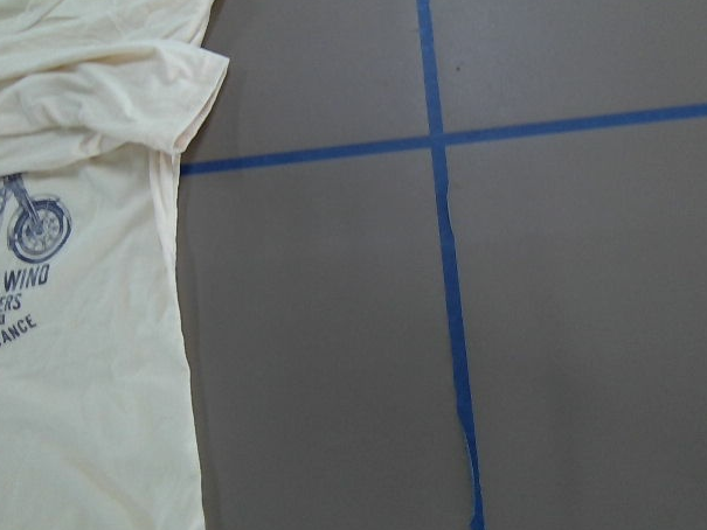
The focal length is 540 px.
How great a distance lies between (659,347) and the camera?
1.088 ft

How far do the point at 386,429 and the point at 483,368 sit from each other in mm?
73

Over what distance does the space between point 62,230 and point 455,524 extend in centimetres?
34.7

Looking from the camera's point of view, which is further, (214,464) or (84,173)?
(84,173)

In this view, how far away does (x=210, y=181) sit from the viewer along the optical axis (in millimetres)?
407

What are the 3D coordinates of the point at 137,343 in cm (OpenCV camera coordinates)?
(-15.1, 5.5, 37.9)

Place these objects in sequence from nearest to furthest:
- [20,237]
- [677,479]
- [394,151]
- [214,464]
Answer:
[677,479] < [214,464] < [394,151] < [20,237]

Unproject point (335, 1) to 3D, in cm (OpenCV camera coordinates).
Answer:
(-1.4, -21.1, 43.2)

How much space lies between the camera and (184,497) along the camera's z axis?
345 mm

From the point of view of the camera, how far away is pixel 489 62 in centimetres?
39.8

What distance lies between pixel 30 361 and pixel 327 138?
0.267 metres

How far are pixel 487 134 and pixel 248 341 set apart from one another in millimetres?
222

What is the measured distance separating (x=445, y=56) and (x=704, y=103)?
18.2cm

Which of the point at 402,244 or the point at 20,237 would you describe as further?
the point at 20,237

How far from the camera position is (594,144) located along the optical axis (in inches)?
14.58

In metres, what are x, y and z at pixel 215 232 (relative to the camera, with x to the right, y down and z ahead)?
(-0.100, -0.023, 0.395)

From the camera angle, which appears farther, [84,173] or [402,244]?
[84,173]

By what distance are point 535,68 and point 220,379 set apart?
12.40 inches

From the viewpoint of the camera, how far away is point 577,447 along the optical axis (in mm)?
324

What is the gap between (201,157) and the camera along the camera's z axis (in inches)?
16.28

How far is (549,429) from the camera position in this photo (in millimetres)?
329

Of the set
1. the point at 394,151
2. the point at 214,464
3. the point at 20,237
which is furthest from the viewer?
the point at 20,237

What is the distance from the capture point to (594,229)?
35.6 centimetres
